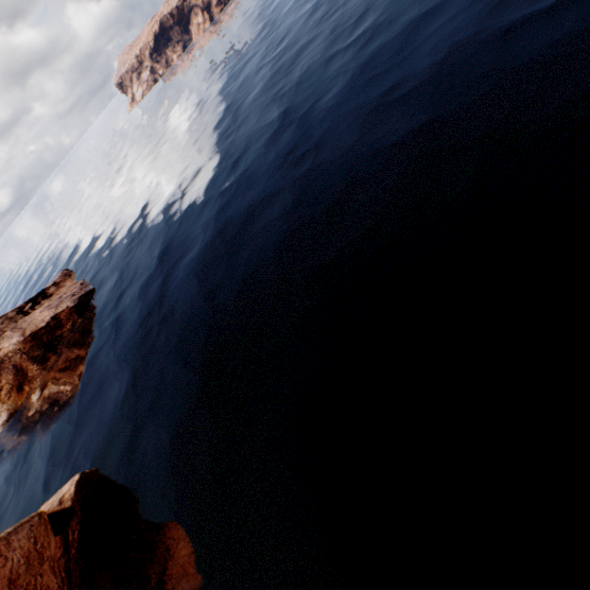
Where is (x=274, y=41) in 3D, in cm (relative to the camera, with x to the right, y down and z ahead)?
(-338, -4082, 5381)

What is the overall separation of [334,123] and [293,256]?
13344mm

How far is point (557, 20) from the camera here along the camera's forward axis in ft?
60.4

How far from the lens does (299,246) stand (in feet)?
73.4

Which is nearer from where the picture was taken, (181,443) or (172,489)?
(172,489)

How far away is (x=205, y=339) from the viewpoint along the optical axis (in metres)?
23.7

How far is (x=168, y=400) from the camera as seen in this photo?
22.7 m

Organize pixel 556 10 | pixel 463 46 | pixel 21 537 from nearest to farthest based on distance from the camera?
1. pixel 21 537
2. pixel 556 10
3. pixel 463 46

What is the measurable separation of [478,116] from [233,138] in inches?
1217

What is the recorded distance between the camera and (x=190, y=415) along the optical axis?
2052 centimetres

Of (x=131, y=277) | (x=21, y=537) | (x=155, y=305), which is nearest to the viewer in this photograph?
(x=21, y=537)

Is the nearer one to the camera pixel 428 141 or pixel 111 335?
pixel 428 141

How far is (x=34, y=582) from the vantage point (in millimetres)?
15373

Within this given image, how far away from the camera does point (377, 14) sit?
33.9m

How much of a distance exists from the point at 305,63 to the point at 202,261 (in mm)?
28045

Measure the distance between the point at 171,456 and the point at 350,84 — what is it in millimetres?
32004

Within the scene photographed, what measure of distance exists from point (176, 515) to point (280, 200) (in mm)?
21694

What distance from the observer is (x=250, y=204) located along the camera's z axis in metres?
29.9

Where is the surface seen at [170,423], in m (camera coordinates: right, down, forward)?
(-7.87, 8.08, 21.33)

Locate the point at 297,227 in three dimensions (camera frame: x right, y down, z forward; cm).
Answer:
(16, -473, 2361)

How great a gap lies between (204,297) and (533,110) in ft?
75.7

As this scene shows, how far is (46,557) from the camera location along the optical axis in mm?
16276
